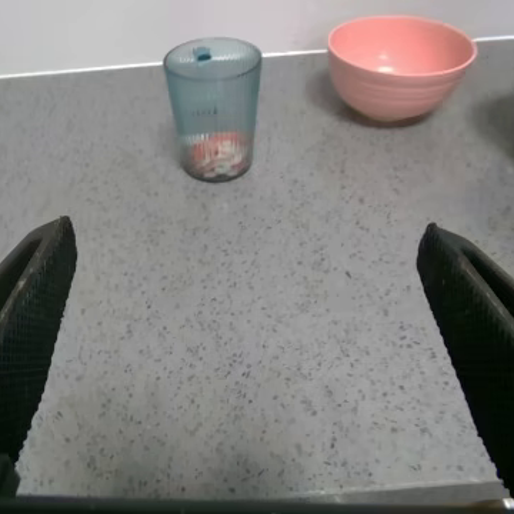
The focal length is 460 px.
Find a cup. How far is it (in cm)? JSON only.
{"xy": [213, 87], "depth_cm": 37.3}
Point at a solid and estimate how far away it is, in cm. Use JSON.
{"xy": [214, 152], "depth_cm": 42.3}
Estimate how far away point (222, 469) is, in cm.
26.5
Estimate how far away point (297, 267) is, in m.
0.37
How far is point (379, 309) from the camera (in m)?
0.34
